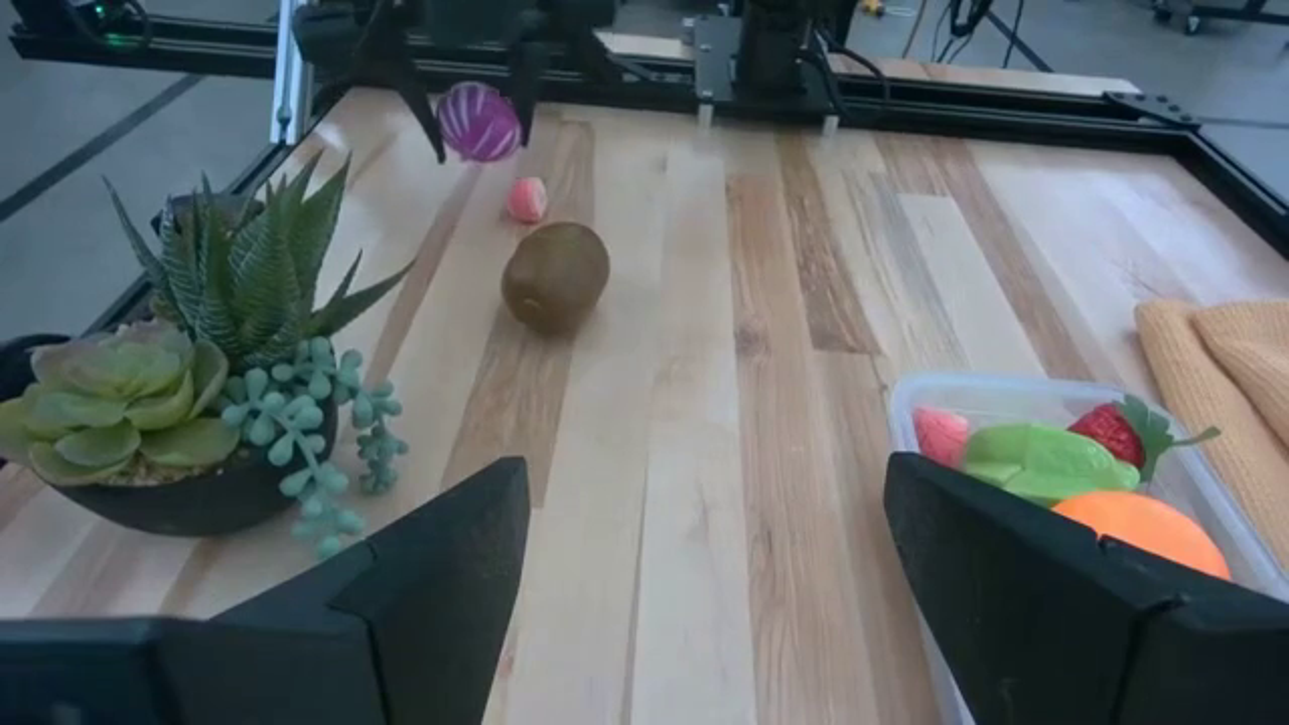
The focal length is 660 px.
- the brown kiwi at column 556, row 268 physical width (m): 0.049
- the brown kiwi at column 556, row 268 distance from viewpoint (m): 0.334
